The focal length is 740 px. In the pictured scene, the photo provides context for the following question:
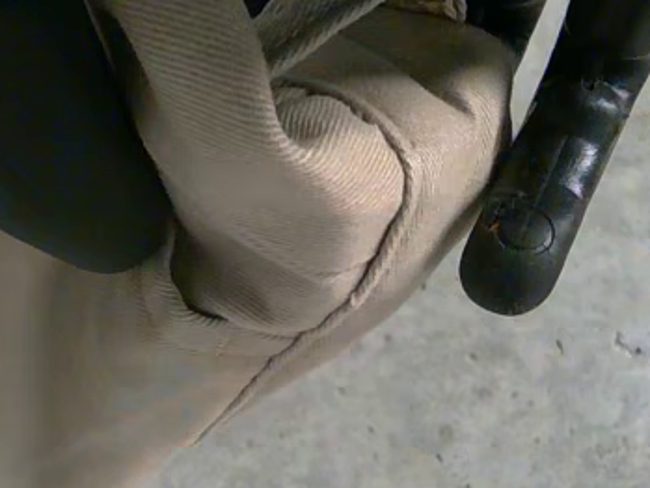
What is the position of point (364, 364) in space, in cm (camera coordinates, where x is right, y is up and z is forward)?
(3.3, -10.3, 62.9)

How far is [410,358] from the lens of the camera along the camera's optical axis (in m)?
0.628

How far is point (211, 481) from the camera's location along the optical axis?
0.611m

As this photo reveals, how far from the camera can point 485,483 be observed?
1.965 feet

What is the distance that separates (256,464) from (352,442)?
0.277ft

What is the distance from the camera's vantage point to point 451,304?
2.091ft

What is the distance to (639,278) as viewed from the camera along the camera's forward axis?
2.082 ft

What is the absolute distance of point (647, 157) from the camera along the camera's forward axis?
0.661m

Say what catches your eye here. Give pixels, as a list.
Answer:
- shorts (310, 168)

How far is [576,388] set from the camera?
614 millimetres

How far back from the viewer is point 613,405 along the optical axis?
0.609 metres

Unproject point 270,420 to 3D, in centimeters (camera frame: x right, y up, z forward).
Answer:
(-4.7, -15.1, 62.1)
